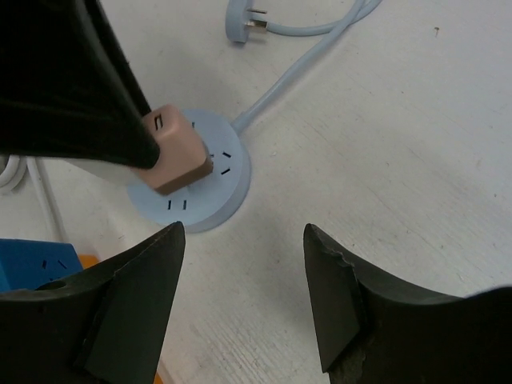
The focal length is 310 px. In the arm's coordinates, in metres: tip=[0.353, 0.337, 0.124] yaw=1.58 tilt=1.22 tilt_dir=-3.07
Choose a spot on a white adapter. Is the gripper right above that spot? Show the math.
White adapter: pixel (203, 204)
Spot straight below the gripper: (271, 259)
Gap right in the image ≈ -0.049 m
Gap up in the image ≈ 0.038 m
Image right, in the arm's axes = (cos(yaw), sin(yaw)) = (cos(1.58), sin(1.58)) = (-0.009, 1.000)
Image up, in the arm's axes = (-sin(yaw), cos(yaw)) = (-1.000, -0.009)
Move = gap right × image right + gap up × image up = -0.049 × (-0.009, 1.000) + 0.038 × (-1.000, -0.009) = (-0.038, -0.049) m
Target = tip + move = (0.353, 0.337) + (-0.038, -0.049) = (0.315, 0.288) m
Distance to move = √((-0.038)² + (-0.049)²) = 0.062 m
Lined up (within 0.02 m)? 0.062 ≥ 0.02, so no
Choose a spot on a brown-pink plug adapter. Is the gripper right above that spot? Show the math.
Brown-pink plug adapter: pixel (184, 163)
Spot straight below the gripper: (271, 259)
Gap right in the image ≈ -0.039 m
Gap up in the image ≈ 0.044 m
Image right, in the arm's axes = (cos(yaw), sin(yaw)) = (cos(1.58), sin(1.58)) = (-0.009, 1.000)
Image up, in the arm's axes = (-sin(yaw), cos(yaw)) = (-1.000, -0.009)
Move = gap right × image right + gap up × image up = -0.039 × (-0.009, 1.000) + 0.044 × (-1.000, -0.009) = (-0.044, -0.039) m
Target = tip + move = (0.353, 0.337) + (-0.044, -0.039) = (0.309, 0.298) m
Distance to move = √((-0.044)² + (-0.039)²) = 0.059 m
Lined up (within 0.02 m)? 0.059 ≥ 0.02, so no
